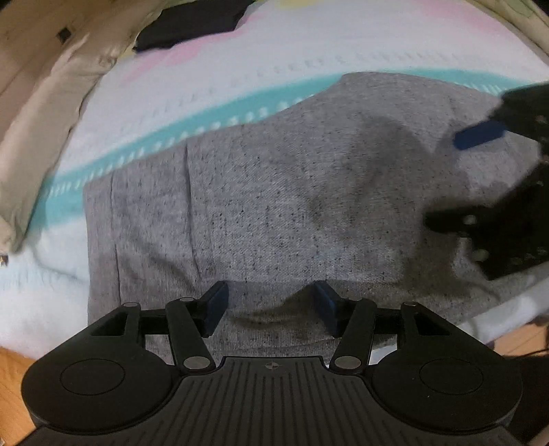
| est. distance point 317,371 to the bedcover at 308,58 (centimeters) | 35.5 |
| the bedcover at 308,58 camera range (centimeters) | 29.0 |
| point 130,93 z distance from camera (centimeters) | 37.0 |
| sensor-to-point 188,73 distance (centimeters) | 34.3 |
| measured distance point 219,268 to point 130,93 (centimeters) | 40.7 |
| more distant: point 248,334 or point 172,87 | point 172,87 |
